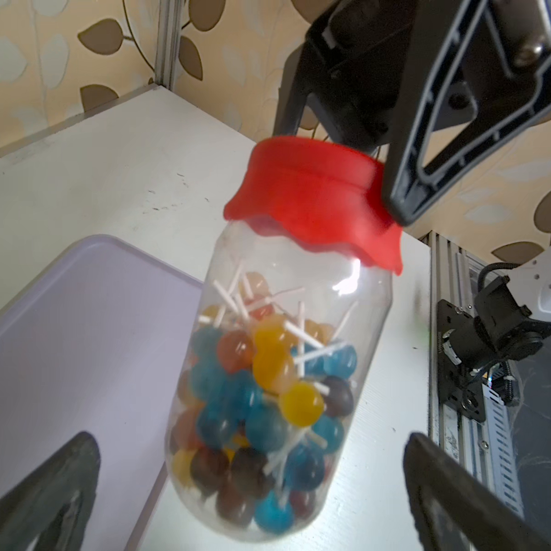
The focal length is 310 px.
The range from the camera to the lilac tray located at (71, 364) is 32 centimeters.
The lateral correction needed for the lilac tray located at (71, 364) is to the left.
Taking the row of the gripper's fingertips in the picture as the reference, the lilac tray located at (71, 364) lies above it.
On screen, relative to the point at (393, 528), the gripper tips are higher.
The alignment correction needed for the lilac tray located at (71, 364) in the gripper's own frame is 19 centimeters to the left and 13 centimeters down.
